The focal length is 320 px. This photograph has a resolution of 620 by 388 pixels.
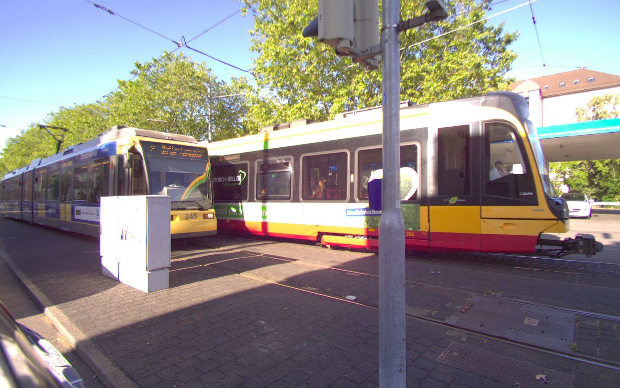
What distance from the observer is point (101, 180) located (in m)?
9.12

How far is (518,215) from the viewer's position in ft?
18.8

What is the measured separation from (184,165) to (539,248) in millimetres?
8726

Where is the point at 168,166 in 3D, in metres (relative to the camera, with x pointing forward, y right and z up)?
(9.07, -3.85, 0.73)

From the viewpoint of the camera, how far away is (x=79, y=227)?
1046cm

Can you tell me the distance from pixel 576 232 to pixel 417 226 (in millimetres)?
2564

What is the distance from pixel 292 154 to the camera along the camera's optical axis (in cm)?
894

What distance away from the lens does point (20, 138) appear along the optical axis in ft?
202

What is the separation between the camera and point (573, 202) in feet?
17.7

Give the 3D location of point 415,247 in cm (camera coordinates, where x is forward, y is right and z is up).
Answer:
(679, 232, -111)

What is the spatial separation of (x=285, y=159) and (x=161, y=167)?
3.42m

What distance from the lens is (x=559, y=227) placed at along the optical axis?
545cm

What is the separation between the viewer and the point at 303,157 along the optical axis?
862cm

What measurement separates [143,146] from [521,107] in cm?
880

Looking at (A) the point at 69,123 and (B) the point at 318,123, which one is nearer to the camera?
(B) the point at 318,123

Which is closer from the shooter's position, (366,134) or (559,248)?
(559,248)

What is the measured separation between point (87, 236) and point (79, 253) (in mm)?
3267

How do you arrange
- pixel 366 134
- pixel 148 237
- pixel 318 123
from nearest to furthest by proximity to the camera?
pixel 148 237
pixel 366 134
pixel 318 123

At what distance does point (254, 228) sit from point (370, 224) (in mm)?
3853

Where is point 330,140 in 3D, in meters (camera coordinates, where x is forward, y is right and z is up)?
(8.18, 0.65, 1.28)

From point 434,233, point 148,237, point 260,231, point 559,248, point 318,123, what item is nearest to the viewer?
point 148,237

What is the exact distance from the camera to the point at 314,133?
845cm

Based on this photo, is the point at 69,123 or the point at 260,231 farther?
the point at 69,123
